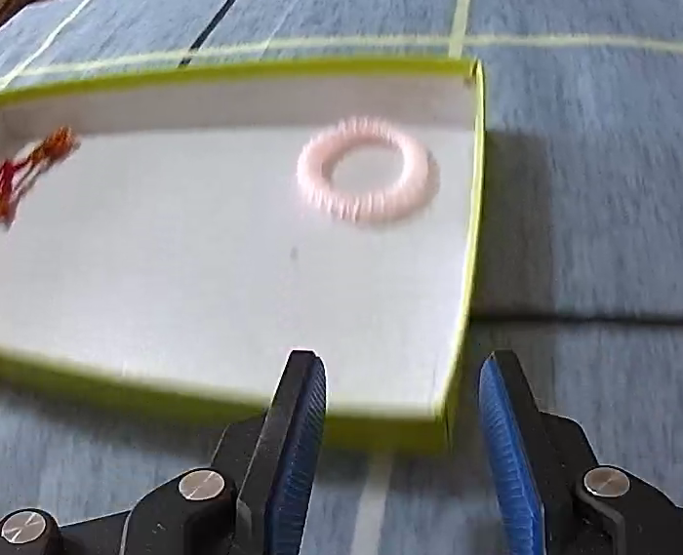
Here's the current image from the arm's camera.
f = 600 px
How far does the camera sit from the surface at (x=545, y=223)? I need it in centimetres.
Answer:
20.3 centimetres.
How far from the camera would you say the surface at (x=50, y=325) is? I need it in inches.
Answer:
8.5 inches.
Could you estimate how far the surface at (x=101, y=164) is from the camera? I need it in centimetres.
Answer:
27.3 centimetres.
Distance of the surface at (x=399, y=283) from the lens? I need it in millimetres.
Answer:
200 millimetres.
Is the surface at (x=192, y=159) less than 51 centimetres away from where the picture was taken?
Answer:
Yep.
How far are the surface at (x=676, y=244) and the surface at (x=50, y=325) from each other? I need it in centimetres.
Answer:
23.4 centimetres.
